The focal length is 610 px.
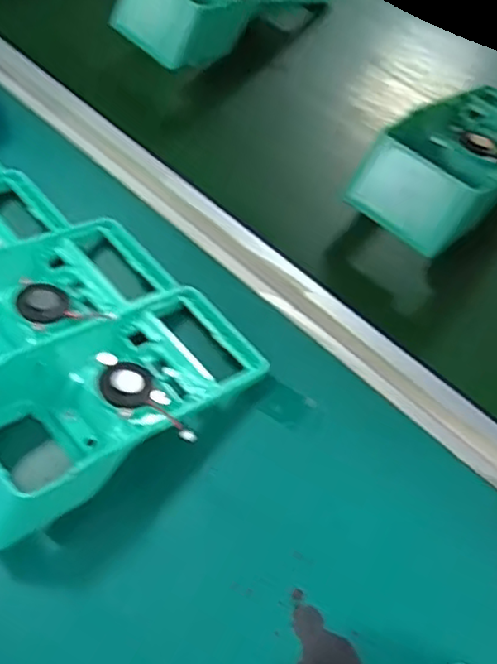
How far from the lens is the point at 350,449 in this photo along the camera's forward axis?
364 mm

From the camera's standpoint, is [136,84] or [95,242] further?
[136,84]

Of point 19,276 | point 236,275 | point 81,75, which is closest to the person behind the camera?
point 19,276

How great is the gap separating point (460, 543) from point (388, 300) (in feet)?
0.552

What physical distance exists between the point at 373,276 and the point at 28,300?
0.231 metres

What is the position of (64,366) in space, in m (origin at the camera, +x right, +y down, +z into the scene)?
(-0.108, 0.021, 0.355)

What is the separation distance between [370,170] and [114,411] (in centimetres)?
23.3

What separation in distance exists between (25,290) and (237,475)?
17.6 cm

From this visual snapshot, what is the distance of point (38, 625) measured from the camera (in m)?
0.296

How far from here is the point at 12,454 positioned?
355mm

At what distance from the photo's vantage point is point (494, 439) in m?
0.375

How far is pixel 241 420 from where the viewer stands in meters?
0.366

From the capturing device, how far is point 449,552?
334mm

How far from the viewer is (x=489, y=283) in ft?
1.458

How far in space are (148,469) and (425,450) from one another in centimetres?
16.5

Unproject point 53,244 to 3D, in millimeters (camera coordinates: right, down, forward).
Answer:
(-127, -54, 403)

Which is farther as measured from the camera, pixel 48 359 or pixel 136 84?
pixel 136 84

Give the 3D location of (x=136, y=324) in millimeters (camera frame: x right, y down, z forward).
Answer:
(-69, -2, 377)

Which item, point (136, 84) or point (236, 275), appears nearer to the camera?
point (236, 275)

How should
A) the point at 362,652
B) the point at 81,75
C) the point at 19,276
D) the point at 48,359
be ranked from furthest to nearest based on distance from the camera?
1. the point at 81,75
2. the point at 19,276
3. the point at 48,359
4. the point at 362,652

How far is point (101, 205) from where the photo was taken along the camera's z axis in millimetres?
450

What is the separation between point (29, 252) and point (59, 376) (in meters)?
0.087

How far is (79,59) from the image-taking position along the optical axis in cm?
54.7
